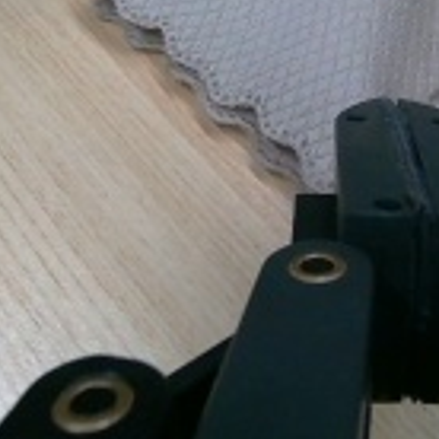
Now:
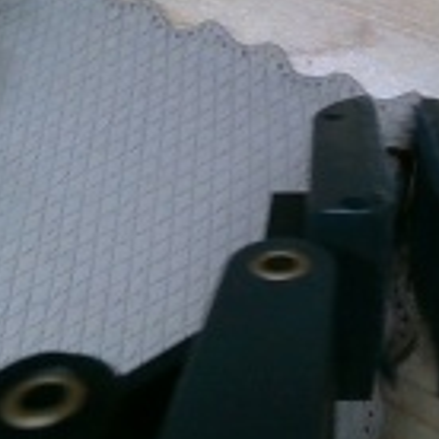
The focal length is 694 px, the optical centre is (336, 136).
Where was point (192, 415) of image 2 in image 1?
on the gripper
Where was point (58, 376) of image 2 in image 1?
on the gripper
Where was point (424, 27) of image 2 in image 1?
out of view
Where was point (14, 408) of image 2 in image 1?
on the gripper
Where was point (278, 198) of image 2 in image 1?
on the gripper
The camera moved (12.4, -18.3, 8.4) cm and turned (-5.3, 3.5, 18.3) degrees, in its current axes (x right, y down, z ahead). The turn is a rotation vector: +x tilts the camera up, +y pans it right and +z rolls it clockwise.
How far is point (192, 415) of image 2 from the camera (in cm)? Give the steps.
In image 1: it moves with the camera, so can't triangulate
Depth: about 5.0 cm
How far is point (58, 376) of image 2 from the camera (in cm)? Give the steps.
In image 1: it moves with the camera, so can't triangulate
Depth: about 5.7 cm
